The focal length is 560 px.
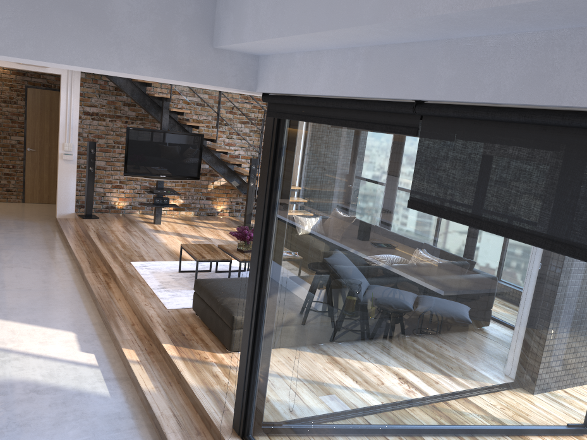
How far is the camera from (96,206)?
9.32 metres

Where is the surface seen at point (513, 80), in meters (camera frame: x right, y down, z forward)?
(0.59, -0.38, 1.52)

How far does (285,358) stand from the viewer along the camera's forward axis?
298 cm

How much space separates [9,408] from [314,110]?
294 centimetres

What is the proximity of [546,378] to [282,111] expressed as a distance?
1785 millimetres

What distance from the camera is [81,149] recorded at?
355 inches

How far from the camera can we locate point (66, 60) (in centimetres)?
252

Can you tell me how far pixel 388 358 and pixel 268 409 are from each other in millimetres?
1174

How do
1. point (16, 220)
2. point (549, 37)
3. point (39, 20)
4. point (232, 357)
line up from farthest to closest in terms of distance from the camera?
1. point (16, 220)
2. point (232, 357)
3. point (39, 20)
4. point (549, 37)

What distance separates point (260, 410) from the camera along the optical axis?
3236 millimetres

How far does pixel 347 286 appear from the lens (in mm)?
2481

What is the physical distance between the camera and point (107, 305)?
18.2 feet

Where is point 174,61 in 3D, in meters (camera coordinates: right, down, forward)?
(-0.58, -0.77, 2.74)

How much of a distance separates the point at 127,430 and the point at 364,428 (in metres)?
1.99

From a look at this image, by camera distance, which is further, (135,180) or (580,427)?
(135,180)

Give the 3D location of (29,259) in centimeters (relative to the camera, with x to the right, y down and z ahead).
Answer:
(-333, 50, 705)

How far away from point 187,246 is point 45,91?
561 cm

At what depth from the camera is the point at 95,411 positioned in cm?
384

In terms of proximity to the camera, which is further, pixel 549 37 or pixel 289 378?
pixel 289 378

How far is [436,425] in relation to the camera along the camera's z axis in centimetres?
197

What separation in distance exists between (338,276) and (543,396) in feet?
3.62

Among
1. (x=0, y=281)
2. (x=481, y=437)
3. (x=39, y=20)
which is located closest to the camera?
(x=481, y=437)

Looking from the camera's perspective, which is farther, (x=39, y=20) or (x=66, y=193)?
(x=66, y=193)
